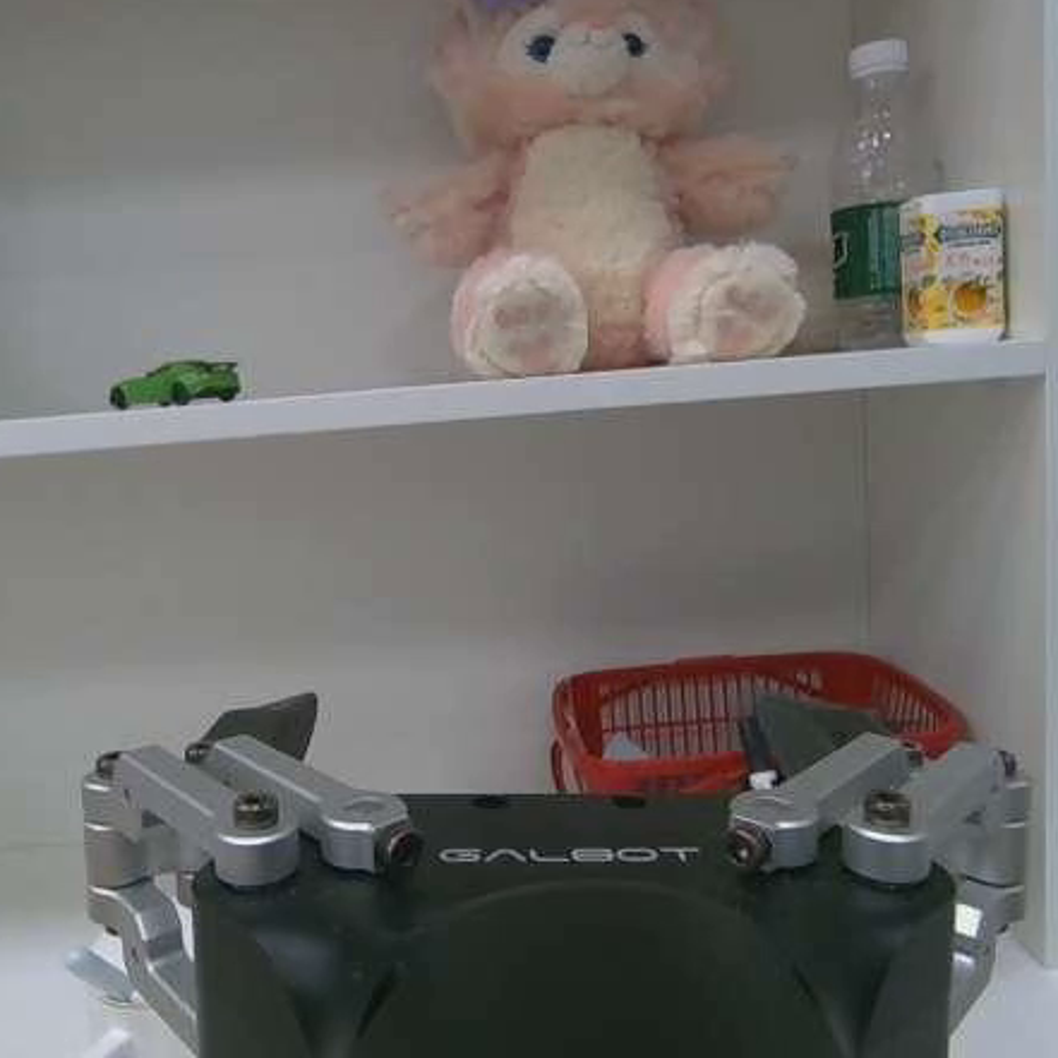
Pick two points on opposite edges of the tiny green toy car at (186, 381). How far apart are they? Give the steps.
True size ≈ 7.5 cm
Opposite edges: (113, 387), (239, 378)
Apparent size = √((239 − 113)² + (387 − 378)²) = 126 px
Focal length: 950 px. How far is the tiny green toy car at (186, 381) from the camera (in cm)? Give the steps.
Distance = focal length × true size / apparent size = 950 × 7.5 / 126 = 56.5 cm
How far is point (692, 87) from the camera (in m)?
0.587
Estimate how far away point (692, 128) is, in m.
0.599
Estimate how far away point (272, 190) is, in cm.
69.1
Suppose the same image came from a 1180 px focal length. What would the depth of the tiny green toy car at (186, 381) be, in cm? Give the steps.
Distance = focal length × true size / apparent size = 1180 × 7.5 / 126 = 70.2 cm
